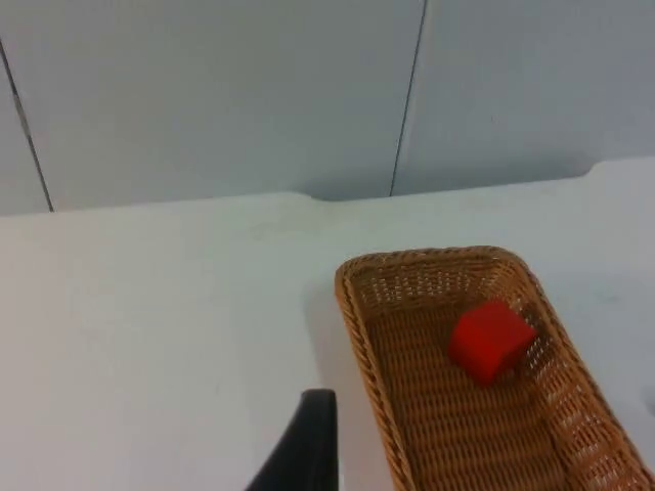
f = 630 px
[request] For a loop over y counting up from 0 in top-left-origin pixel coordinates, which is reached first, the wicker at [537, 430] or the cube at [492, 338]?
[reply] the cube
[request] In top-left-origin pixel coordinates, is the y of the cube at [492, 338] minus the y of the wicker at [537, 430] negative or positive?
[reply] negative
